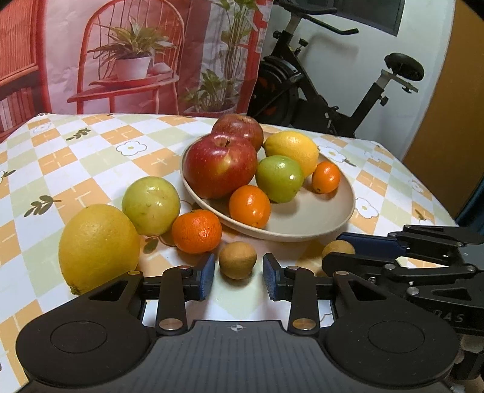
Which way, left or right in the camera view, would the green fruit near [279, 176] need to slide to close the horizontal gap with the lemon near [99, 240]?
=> left
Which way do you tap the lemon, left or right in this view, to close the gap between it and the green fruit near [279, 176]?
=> right
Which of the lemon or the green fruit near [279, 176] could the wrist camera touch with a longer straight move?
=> the green fruit
